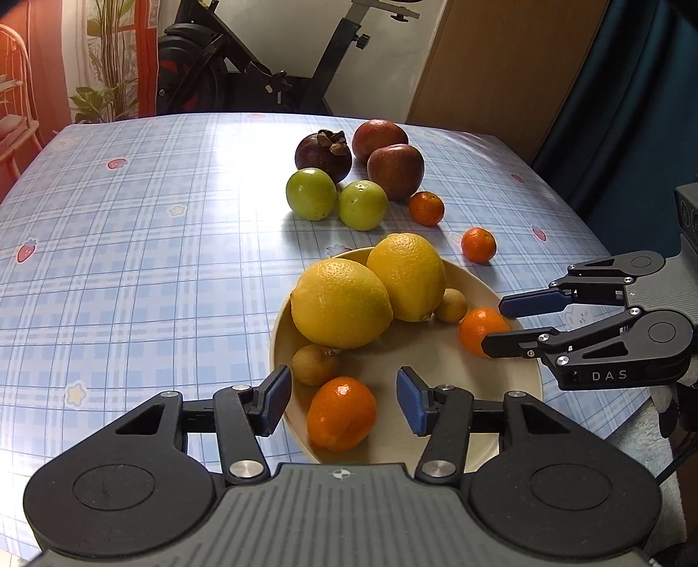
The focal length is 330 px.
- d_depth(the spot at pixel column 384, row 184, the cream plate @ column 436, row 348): 3.4 in
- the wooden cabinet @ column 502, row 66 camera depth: 19.5 in
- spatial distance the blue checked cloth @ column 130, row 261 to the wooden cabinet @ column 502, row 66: 28.7 in
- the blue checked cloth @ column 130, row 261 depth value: 9.1 in
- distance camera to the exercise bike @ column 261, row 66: 29.3 in
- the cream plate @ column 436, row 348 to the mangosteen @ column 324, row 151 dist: 8.4 in
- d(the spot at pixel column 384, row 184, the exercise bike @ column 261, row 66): 29.0 in
